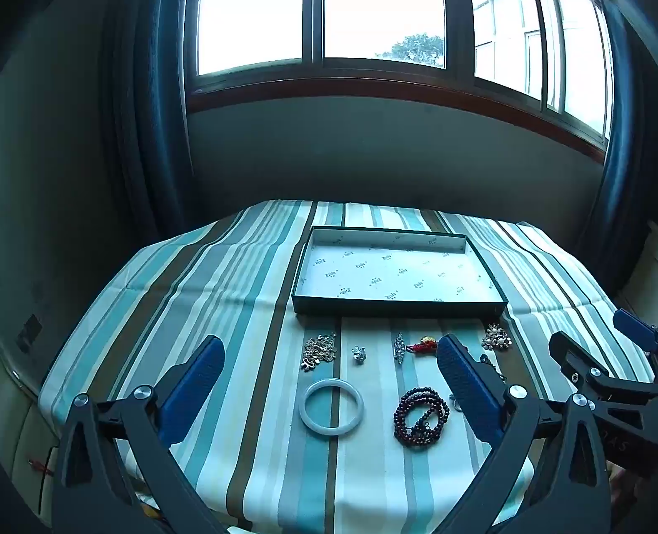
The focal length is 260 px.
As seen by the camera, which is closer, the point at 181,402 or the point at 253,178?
the point at 181,402

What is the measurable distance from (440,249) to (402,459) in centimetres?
41.5

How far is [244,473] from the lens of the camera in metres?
0.18

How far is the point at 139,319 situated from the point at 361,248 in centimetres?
43.7

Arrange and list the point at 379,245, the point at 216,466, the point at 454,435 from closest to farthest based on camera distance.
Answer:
1. the point at 216,466
2. the point at 454,435
3. the point at 379,245

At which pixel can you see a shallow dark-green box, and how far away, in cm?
[308, 308], 35.5 cm

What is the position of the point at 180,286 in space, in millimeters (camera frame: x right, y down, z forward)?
(-268, 35, 406)

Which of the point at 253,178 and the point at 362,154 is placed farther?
the point at 253,178

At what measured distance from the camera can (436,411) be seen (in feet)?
0.77

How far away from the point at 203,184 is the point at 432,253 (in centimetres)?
93.7

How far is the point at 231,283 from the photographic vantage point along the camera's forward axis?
419mm

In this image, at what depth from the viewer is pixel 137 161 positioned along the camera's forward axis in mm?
615

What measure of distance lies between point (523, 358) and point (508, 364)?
3.3cm

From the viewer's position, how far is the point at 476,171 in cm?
83.1

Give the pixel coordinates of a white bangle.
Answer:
[331, 406]

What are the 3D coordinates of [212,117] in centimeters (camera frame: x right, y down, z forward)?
(-44.9, -57.6, 78.9)

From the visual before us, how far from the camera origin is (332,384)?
0.885 feet

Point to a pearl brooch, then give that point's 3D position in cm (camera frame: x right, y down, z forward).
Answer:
(496,338), at (24.2, 10.3, 30.2)

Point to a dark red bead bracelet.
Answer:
[421, 416]

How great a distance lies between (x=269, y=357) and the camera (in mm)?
304

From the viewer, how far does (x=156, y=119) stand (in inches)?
23.23
